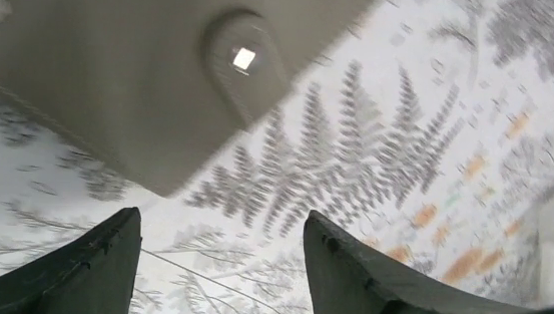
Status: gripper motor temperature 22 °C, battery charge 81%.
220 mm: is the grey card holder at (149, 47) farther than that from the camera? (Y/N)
N

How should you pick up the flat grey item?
Grip it gently by an edge.

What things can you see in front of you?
I can see a flat grey item with a rounded tab, a pale surface with a leafy pattern, and two dark gripper fingers.

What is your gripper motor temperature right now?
My gripper motor temperature is 22 °C.

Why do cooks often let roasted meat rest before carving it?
Resting helps the meat hold on to its juices, so less runs out when it is cut.

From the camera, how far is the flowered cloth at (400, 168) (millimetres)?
238 mm

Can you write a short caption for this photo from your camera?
A flat grey item rests on a pale, fern-patterned surface just beyond two dark gripper fingers.

